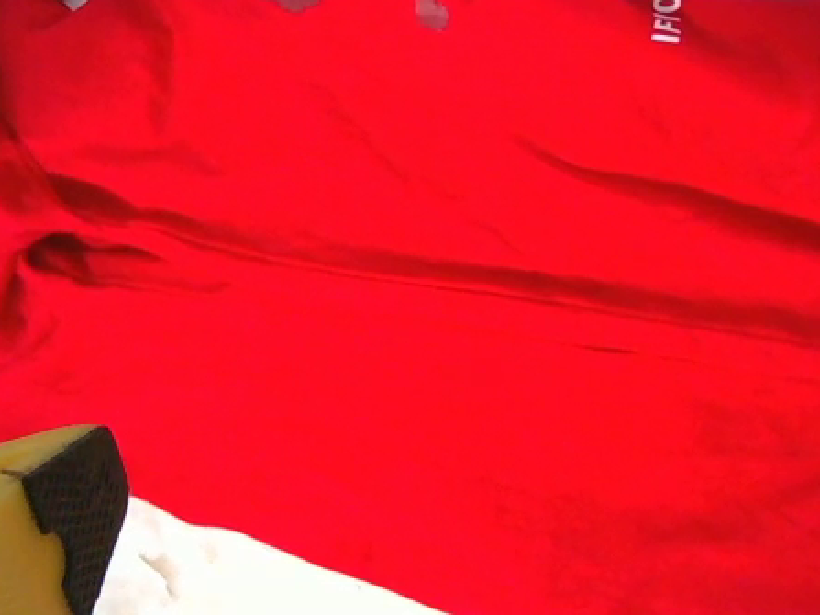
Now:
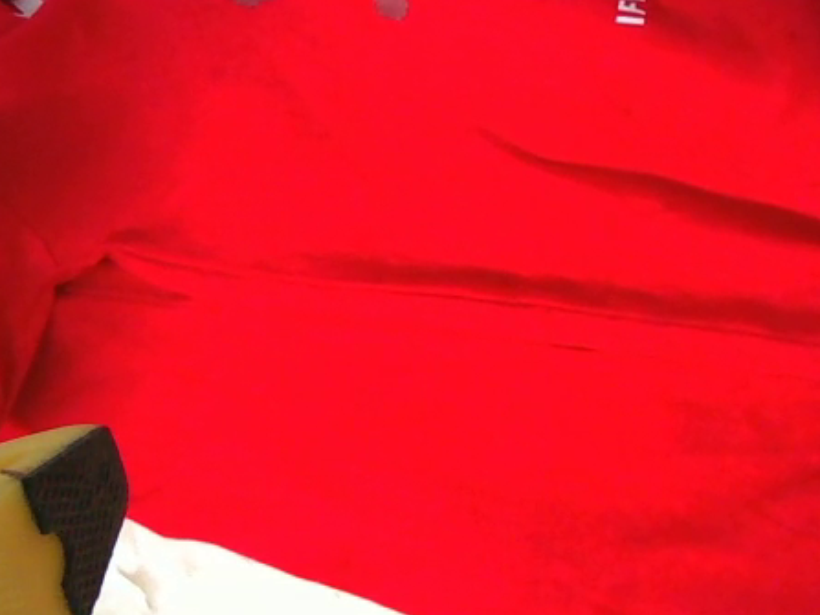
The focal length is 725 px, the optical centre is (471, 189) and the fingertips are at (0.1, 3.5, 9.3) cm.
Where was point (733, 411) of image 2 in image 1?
[752, 413]
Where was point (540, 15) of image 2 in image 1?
[577, 30]
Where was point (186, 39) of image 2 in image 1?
[229, 39]
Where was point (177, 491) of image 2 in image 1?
[184, 472]
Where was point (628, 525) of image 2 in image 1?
[646, 523]
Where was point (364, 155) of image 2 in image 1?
[400, 156]
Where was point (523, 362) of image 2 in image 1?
[549, 359]
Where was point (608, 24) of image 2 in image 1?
[643, 41]
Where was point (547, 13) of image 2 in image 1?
[585, 29]
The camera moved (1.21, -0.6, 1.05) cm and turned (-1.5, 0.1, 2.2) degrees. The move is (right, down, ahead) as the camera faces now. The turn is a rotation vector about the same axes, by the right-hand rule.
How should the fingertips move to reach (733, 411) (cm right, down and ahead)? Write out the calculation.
Same point in image 1: (752, 413)
Lens distortion: small
With the camera's turn undone = (752, 413) rotated by (1.5, -0.1, -2.2) degrees = (756, 381)
Shift in y = 381 - 411 = -30 px
Pixels from centre = 381 - 189 = 192 px
Depth = (focal length · move down - pixels from centre · move ahead) / shift = (725 · (-0.6) - 192 · 1.05) / (-30) = (-435 - 201.6) / (-30) = -636.6 / (-30) = 21.2 cm
Right of the camera = (x - centre x) · depth / focal length = (733 - 471) · 21.2 / 725 = 7.7 cm
Down from the camera = (y - centre y) · depth / focal length = (411 - 189) · 21.2 / 725 = 6.5 cm
From the fingertips = (right, down, depth) - fingertips = (7.7, 6.5, 21.2) - (0.1, 3.5, 9.3) = (7.6, 3.0, 11.9) cm
Between the fingers? no
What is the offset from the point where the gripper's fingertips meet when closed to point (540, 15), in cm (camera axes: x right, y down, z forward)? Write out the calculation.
Same point in image 1: (577, 30)
Lens distortion: small
With the camera's turn undone = (577, 30) rotated by (1.5, -0.1, -2.2) degrees = (570, 6)
Shift in x = 570 - 540 = 30 px
Pixels from centre = 570 - 471 = 99 px
Depth = (focal length · move right - pixels from centre · move ahead) / shift = (725 · 1.21 - 99 · 1.05) / 30 = (877.25 - 103.95) / 30 = 773.3 / 30 = 25.8 cm
Right of the camera = (x - centre x) · depth / focal length = (540 - 471) · 25.8 / 725 = 2.5 cm
Down from the camera = (y - centre y) · depth / focal length = (15 - 189) · 25.8 / 725 = -6.2 cm
From the fingertips = (right, down, depth) - fingertips = (2.5, -6.2, 25.8) - (0.1, 3.5, 9.3) = (2.4, -9.7, 16.5) cm
Between the fingers? no
